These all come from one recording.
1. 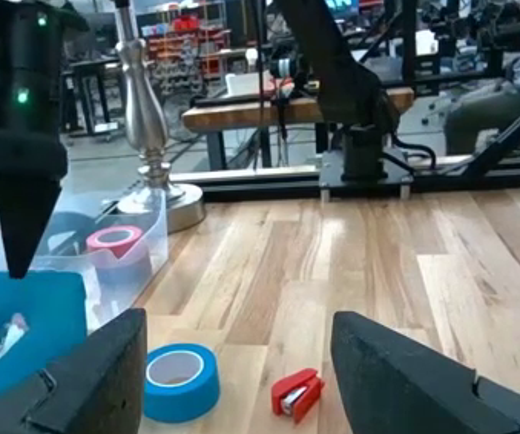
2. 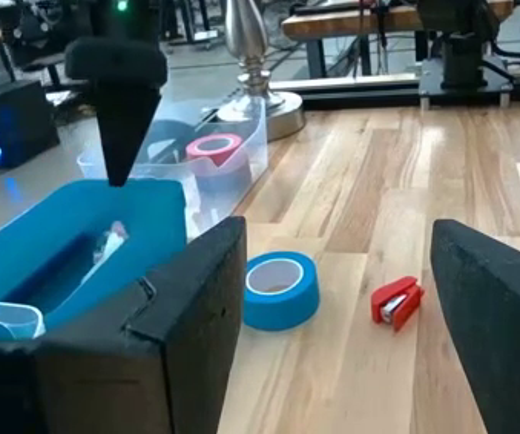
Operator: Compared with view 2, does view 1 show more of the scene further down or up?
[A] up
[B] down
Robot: A
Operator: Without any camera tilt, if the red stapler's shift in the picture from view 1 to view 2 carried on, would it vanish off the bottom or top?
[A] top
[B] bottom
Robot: A
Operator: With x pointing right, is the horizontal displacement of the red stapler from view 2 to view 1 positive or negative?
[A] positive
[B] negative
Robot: B
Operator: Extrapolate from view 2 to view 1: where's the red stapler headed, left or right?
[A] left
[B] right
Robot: A
